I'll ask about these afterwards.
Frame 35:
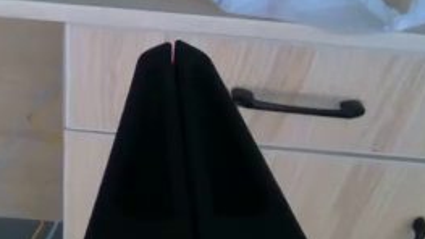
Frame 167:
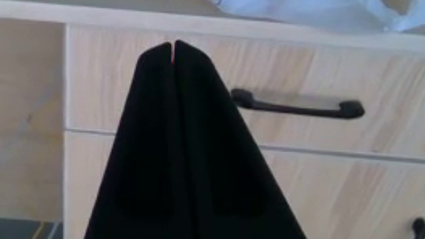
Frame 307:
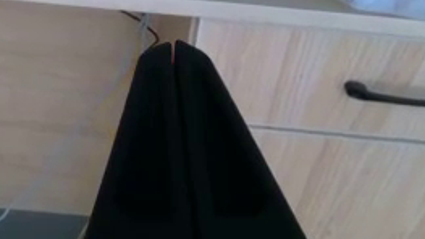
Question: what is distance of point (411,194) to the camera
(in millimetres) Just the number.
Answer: 697

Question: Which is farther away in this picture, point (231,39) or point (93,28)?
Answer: point (93,28)

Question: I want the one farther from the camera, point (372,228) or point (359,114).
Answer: point (372,228)

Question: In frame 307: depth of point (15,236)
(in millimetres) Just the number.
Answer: 1360

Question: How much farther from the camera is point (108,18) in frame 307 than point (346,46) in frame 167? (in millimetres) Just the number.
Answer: 556

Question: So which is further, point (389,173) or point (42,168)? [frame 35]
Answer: point (42,168)

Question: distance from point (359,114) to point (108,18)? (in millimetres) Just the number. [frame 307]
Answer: 604

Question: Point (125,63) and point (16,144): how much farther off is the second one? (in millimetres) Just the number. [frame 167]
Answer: 719

